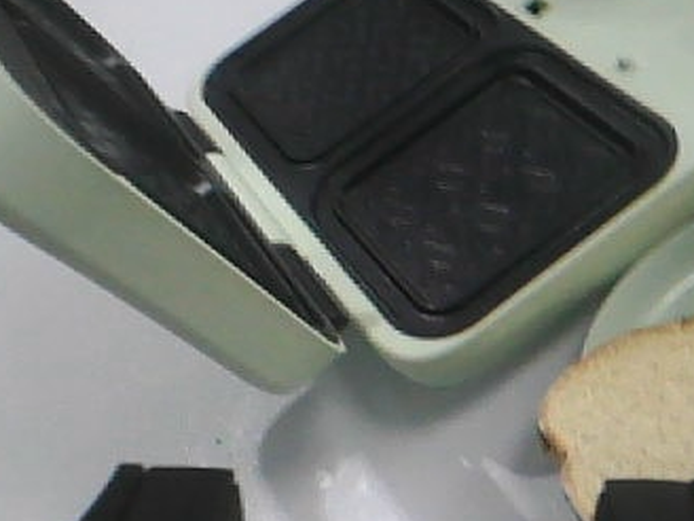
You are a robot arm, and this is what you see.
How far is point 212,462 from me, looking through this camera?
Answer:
18.6 inches, roughly.
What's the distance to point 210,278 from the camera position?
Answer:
It's about 12.1 inches away.
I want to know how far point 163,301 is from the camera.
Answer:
I'd say 12.0 inches.
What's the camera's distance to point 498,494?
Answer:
About 16.0 inches from the camera.
